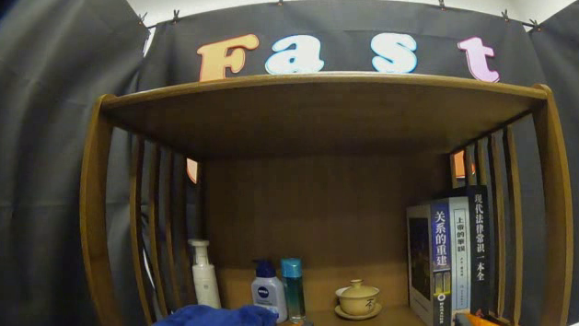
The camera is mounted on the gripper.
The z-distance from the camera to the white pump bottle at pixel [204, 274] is 0.518 m.
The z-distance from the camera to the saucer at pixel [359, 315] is 0.474 m.
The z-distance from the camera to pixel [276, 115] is 0.408 m.
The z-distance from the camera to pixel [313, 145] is 0.549 m.
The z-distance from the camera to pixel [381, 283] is 0.558 m.
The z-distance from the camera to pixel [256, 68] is 1.072 m.
